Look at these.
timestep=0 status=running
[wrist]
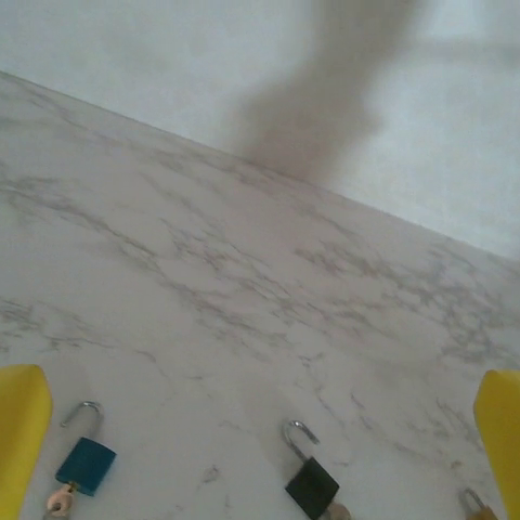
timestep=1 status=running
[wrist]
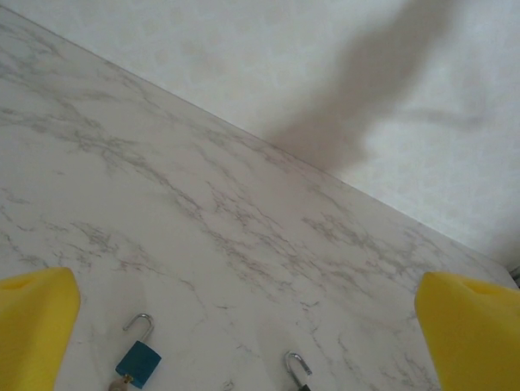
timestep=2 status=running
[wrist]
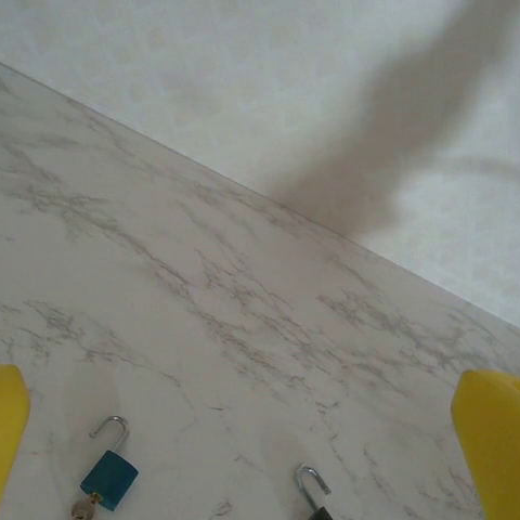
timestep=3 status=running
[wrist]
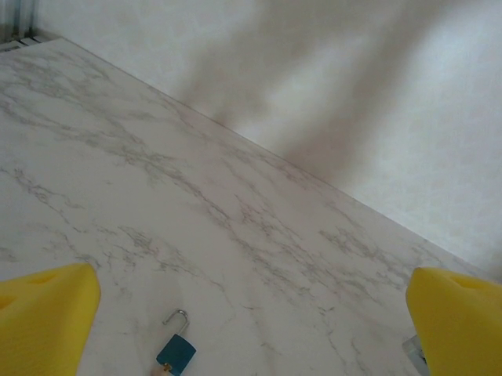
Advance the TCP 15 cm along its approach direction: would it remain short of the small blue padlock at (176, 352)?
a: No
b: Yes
a: No
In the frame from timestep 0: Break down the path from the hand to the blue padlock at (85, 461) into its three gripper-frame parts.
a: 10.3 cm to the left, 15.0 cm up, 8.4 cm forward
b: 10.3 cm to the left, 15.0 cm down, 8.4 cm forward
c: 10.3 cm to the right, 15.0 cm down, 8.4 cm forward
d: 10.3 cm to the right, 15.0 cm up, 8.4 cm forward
b: 10.3 cm to the left, 15.0 cm down, 8.4 cm forward
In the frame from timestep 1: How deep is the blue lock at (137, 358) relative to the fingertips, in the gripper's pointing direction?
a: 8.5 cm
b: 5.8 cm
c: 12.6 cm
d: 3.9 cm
a: 8.5 cm
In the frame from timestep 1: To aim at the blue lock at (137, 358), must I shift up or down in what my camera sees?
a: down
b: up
a: down
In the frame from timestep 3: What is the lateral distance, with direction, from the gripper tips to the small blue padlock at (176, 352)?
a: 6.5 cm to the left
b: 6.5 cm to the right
a: 6.5 cm to the left
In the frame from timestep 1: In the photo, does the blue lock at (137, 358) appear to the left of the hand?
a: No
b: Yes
b: Yes
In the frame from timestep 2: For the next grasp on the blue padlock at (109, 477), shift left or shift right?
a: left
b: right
a: left
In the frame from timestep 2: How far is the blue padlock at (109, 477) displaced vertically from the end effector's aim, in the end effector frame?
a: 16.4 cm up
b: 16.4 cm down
b: 16.4 cm down
